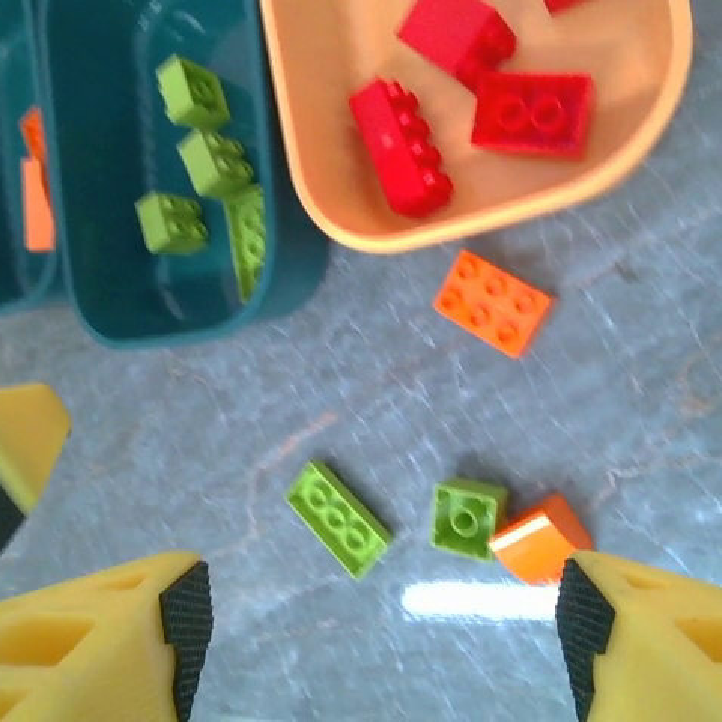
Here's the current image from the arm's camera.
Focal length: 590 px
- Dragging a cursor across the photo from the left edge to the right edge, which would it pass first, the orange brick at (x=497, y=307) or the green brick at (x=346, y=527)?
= the green brick
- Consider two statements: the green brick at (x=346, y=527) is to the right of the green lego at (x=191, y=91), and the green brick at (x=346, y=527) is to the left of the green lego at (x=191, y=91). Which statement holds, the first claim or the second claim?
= the first claim
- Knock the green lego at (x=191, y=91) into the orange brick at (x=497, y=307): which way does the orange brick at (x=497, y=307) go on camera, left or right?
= right
